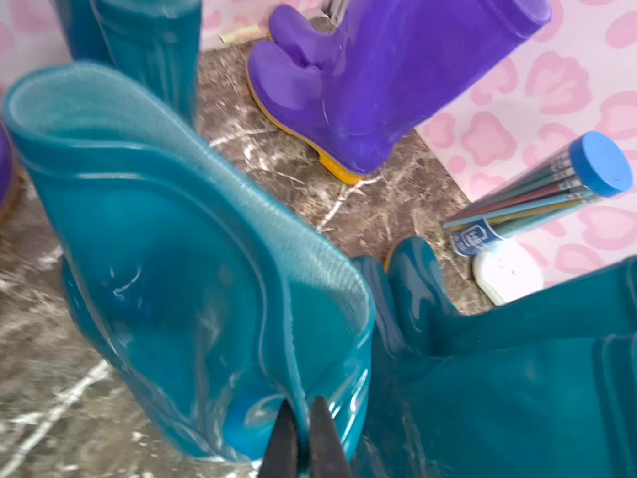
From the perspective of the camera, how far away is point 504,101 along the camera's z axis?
0.504m

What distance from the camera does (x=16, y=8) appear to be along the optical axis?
0.301 m

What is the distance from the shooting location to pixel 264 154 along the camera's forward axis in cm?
43.5

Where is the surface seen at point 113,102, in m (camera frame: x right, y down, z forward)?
(-0.059, -0.037, 0.085)

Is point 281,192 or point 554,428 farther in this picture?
point 281,192

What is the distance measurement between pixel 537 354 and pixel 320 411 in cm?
15.5

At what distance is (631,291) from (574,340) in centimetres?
6.0

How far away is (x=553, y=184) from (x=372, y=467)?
338 mm

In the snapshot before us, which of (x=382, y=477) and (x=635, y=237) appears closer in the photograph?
(x=382, y=477)

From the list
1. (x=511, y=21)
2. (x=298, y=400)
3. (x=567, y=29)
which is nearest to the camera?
(x=298, y=400)

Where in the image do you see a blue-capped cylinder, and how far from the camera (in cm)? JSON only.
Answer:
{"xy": [539, 193], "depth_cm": 37.0}

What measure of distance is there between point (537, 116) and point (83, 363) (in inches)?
25.92

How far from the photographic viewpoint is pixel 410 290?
0.392 meters

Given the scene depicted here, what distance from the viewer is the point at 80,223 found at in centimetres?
9.6

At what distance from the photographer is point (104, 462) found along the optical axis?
27.1 cm

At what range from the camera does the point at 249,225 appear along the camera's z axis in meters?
0.095

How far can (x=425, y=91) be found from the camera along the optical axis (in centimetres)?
31.8

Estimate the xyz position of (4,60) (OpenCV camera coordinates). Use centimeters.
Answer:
(-35.6, -19.0, 32.8)
